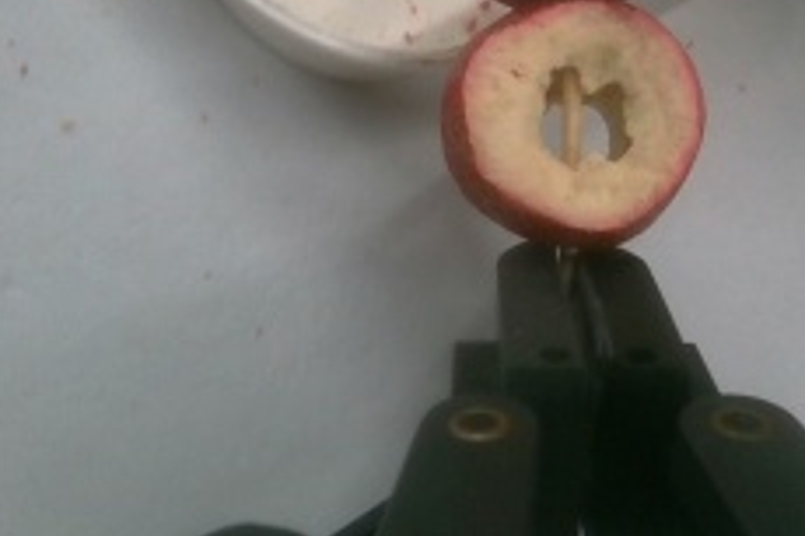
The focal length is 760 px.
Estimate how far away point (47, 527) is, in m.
0.09
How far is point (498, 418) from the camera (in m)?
0.07
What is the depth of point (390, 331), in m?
0.12
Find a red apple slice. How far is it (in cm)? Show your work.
Position in the image: (586, 204)
Edge pixels: (442, 124), (701, 124)
Span in the image = 701 - 442 = 259 px
Actual span ≈ 3.0 cm
Distance from the camera = focal length × actual span / span in the image = 760 × 3.0 / 259 = 8.8 cm
